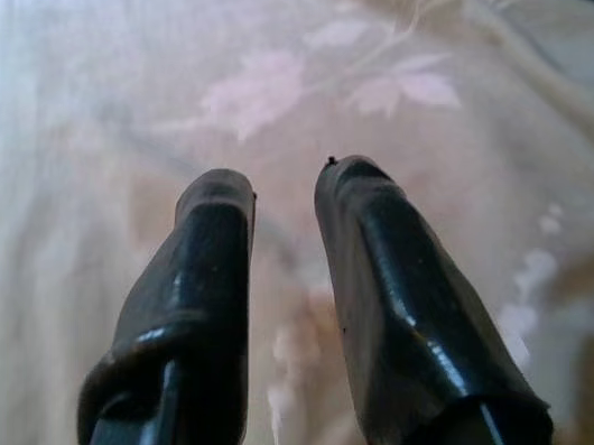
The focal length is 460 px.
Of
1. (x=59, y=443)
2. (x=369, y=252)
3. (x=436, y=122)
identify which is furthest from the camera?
(x=436, y=122)

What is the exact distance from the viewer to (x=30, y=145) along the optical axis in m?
0.22

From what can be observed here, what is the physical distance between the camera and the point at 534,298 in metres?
0.15

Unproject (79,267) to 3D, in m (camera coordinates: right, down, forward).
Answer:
(-0.090, 0.019, 0.181)

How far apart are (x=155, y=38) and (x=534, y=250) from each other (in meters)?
0.22

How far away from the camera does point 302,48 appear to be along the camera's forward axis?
0.744 feet

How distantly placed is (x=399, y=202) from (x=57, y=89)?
0.23m

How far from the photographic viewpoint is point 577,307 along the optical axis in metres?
0.15

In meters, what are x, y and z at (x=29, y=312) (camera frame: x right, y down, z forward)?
(-0.105, 0.035, 0.172)

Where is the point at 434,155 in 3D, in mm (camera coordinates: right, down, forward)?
(58, -28, 187)

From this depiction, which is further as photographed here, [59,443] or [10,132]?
[10,132]

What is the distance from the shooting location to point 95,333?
0.547 feet

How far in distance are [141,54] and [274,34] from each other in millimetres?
76

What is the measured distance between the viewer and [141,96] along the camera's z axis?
22.9cm

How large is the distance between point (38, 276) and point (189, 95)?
11.0cm

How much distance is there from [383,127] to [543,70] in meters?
0.07

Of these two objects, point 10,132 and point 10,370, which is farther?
point 10,132

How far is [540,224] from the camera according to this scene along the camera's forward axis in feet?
0.53

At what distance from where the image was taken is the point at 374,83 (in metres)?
0.21

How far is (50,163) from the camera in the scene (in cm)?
20.9

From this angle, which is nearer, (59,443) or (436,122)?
(59,443)

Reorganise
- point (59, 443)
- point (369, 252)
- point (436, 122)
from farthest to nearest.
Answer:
point (436, 122)
point (59, 443)
point (369, 252)

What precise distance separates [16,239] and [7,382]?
0.06 metres
